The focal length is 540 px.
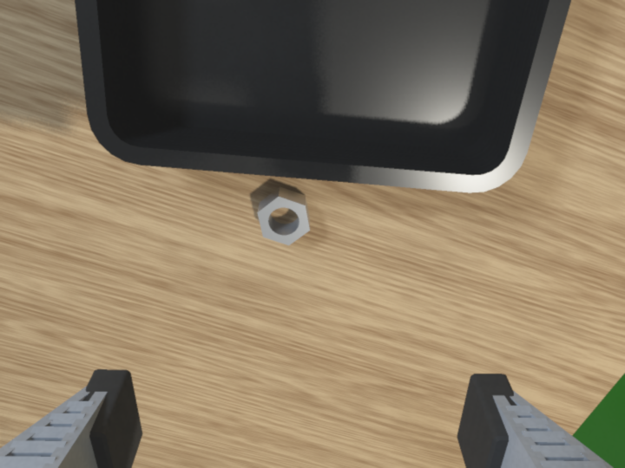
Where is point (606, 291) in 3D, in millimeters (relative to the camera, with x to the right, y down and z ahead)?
(110, 22, 201)

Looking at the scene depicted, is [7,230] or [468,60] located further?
[7,230]

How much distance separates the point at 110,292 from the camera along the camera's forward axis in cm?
20.2

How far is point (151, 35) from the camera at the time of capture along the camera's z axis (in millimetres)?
156

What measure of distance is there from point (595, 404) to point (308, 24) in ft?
0.638

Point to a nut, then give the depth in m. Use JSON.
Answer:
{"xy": [278, 228], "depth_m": 0.184}

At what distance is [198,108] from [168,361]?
107 millimetres

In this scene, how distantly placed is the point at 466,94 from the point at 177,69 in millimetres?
88

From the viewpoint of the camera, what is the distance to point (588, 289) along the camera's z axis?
0.660ft

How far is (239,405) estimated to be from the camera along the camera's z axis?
0.750ft

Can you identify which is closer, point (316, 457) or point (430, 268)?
point (430, 268)

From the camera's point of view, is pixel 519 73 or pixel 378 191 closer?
pixel 519 73

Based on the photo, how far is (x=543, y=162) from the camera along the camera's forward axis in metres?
0.178

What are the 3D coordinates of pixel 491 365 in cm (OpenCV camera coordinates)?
(7.3, 5.4, 21.8)

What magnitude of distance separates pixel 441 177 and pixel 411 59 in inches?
1.46

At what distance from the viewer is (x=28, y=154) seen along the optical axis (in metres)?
0.176

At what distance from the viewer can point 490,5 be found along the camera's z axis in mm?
152

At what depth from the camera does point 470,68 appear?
0.160m
